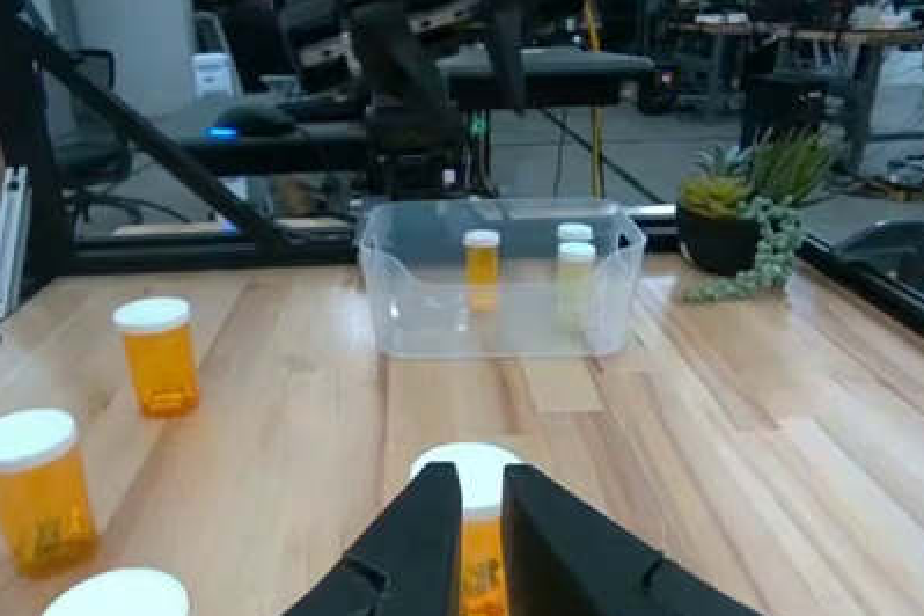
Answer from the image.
Question: How far must I push the gripper forward so the fingertips line up with the white cap @ column 121, row 612?
Answer: 0.086 m

Question: Left or right: where is the white cap @ column 121, row 612 relative to the jaws?
Answer: Left

